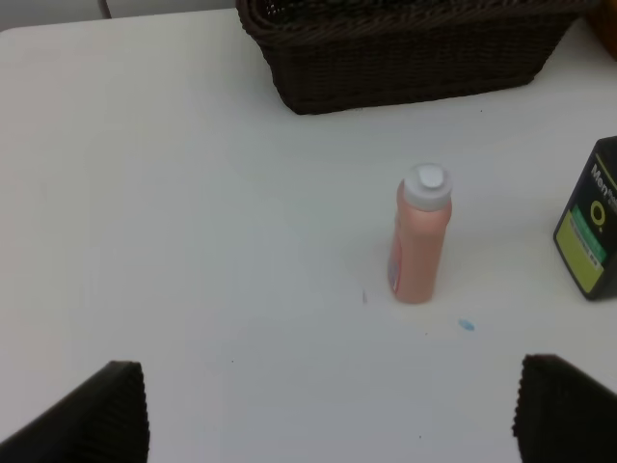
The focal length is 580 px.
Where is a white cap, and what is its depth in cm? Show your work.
Position in the image: (427, 188)
Opposite edges: (404, 187), (451, 187)
Size in the image = 451 − 404 = 47 px
Physical size ≈ 2.7 cm
Distance = focal length × physical size / size in the image = 580 × 2.7 / 47 = 33.3 cm
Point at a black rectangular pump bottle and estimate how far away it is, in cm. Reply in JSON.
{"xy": [590, 232], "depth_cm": 39.1}
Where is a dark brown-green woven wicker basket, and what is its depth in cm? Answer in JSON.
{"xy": [405, 68], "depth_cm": 52.9}
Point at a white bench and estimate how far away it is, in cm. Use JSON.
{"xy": [146, 193], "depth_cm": 50.6}
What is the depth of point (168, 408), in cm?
37.8
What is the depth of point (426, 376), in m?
0.385
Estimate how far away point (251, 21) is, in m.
0.488
